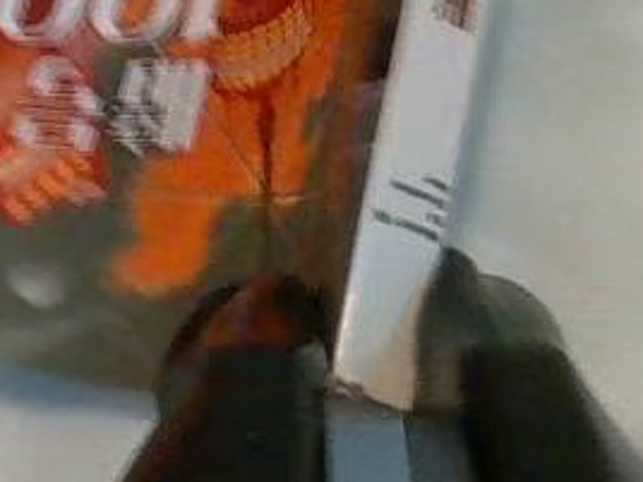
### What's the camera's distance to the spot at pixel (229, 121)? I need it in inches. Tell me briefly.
The estimated depth of the spot at pixel (229, 121) from the camera is 5.1 inches.

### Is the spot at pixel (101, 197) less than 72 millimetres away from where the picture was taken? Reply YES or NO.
NO

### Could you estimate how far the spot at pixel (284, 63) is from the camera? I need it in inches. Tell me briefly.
Along the camera's viewing axis, the spot at pixel (284, 63) is 5.1 inches out.

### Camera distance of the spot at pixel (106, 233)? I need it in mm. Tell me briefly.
The spot at pixel (106, 233) sits 130 millimetres from the camera.

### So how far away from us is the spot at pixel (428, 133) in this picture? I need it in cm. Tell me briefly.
The z-distance from the camera to the spot at pixel (428, 133) is 10.5 centimetres.

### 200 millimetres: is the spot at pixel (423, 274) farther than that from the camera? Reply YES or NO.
NO

